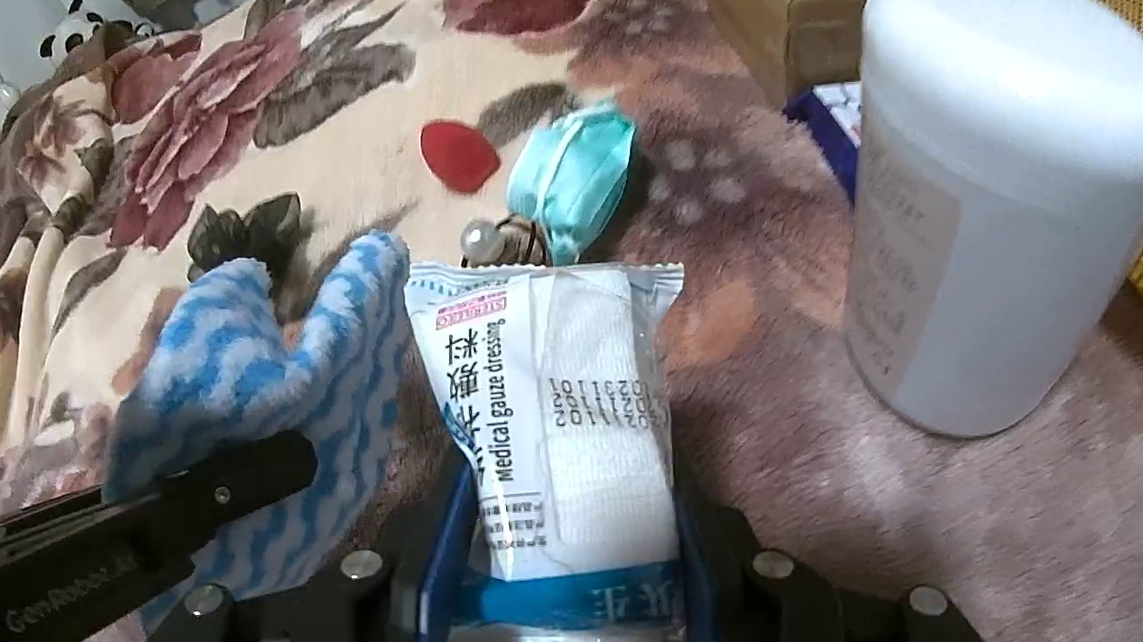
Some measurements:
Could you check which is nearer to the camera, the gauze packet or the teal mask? The gauze packet.
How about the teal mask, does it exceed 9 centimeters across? No.
